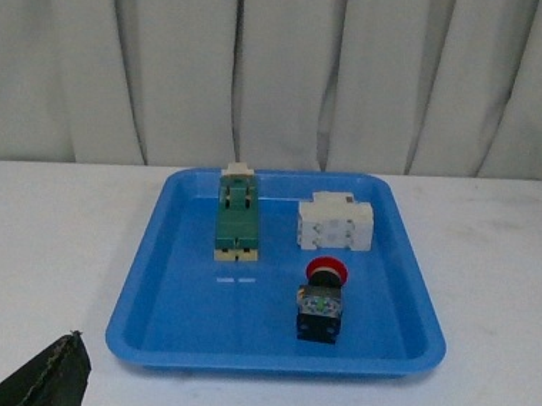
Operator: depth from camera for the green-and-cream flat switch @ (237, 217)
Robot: The depth is 59.0 cm.
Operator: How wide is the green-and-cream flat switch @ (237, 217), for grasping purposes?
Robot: I'd say 4.3 cm.
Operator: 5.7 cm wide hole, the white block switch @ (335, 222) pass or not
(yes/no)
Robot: no
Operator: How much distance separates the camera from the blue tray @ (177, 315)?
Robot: 50.2 cm.
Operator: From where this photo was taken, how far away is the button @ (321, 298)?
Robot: It's roughly 47.4 cm from the lens.
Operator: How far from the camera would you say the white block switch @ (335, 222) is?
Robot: Approximately 57.9 cm.
